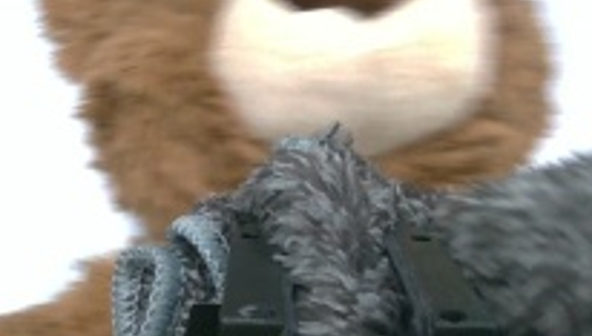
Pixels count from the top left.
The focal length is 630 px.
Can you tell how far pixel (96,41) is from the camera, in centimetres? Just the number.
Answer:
17.1
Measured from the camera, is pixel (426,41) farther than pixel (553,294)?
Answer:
yes
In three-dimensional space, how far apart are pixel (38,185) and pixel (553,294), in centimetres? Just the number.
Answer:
18.2
